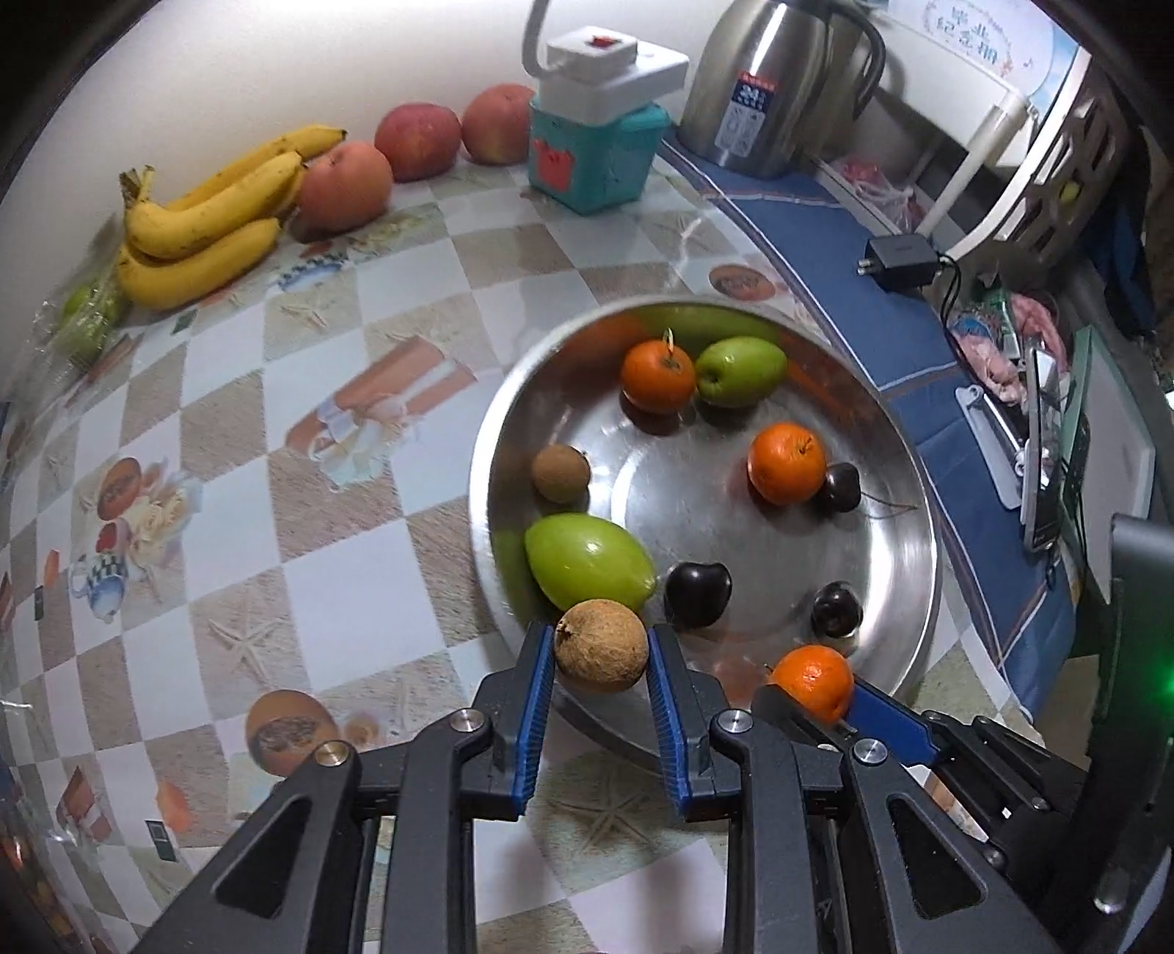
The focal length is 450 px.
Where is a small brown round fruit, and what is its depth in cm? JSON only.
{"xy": [602, 644], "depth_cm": 11.0}
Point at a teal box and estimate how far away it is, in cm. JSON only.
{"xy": [595, 158], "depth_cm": 22.9}
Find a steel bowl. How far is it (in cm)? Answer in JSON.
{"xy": [485, 478], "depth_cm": 16.7}
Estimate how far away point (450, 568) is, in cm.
18.6
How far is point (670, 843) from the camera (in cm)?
15.7
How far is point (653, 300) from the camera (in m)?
0.21
